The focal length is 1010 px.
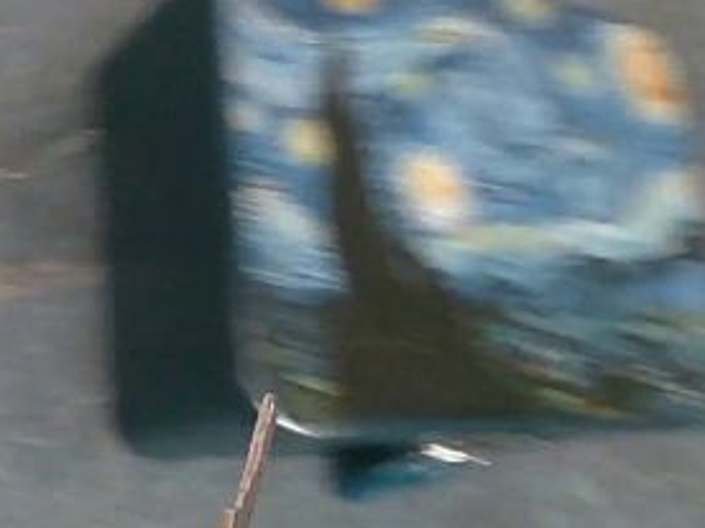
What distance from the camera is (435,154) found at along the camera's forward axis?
26.4 centimetres

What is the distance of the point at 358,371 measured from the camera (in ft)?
0.75

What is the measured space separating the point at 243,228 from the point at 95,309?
74mm

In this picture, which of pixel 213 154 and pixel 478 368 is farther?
pixel 478 368

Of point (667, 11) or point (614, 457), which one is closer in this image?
point (614, 457)

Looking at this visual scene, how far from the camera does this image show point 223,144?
0.737 feet

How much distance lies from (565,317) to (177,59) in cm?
12.2

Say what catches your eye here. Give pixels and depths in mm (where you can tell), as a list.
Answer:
- thin pale golden key (238, 511)
- starry-night tin (453, 192): 265 mm
- tiny teal-blue padlock (402, 468): 297 mm

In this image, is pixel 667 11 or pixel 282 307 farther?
pixel 667 11

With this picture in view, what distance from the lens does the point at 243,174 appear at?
223 millimetres

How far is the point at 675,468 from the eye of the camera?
16.24 inches

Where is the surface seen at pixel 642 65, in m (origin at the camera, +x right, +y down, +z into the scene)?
(0.090, -0.063, 0.336)

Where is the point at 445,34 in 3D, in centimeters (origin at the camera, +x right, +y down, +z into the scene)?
(2.4, -6.2, 28.0)

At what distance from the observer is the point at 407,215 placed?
0.25 metres

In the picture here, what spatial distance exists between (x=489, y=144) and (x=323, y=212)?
6.4cm

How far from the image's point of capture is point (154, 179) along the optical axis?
257 mm

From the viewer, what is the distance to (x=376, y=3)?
0.27 metres

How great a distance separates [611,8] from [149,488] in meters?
0.32
